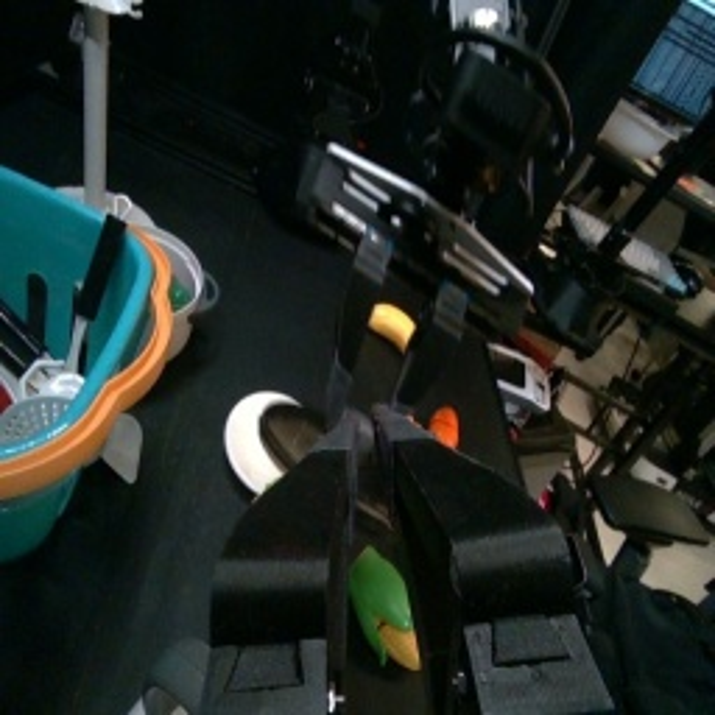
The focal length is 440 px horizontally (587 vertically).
I want to know how far pixel column 121, row 448 is from the camera. I need it in cm. Answer: approx. 34.5 centimetres
What is the true 3D distance from pixel column 392, row 152 to pixel column 37, row 216 in cm? Answer: approx. 67.2 centimetres
So how far away from us is pixel column 115, row 590 in this picture in cm? Answer: approx. 30.2 centimetres
Of pixel column 146, row 518 and pixel column 258, row 289, which lies nearer to the camera? Answer: pixel column 146, row 518
From the camera, how far is pixel column 392, row 152 in cm? Answer: approx. 86.8 centimetres
Please report the distance between the lens and pixel column 143, row 182. I need it in cm. Answer: approx. 60.3 centimetres
Let me check the distance from pixel column 258, row 289 to pixel column 146, row 518. I need it in cm. Answer: approx. 28.2 centimetres
how far away is pixel column 143, row 182 from pixel column 121, row 448
I need it in cm. Answer: approx. 36.7 centimetres
